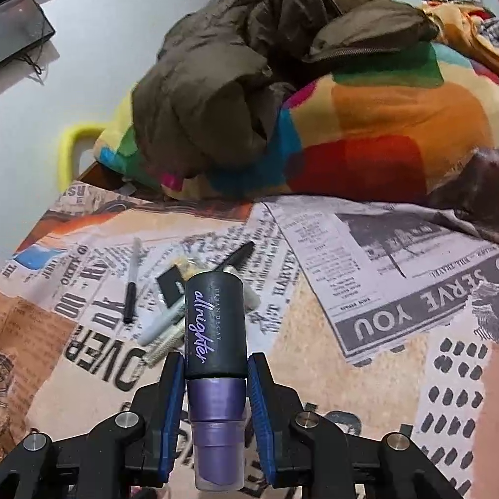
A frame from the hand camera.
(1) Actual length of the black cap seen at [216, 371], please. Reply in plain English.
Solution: Approximately 4.2 cm.
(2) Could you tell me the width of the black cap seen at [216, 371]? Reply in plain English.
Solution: Roughly 2.3 cm.
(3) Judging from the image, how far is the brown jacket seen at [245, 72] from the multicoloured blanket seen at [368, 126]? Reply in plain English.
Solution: Roughly 14.7 cm in a straight line.
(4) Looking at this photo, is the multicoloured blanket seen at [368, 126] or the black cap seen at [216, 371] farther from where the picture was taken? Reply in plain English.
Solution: Looks like the multicoloured blanket.
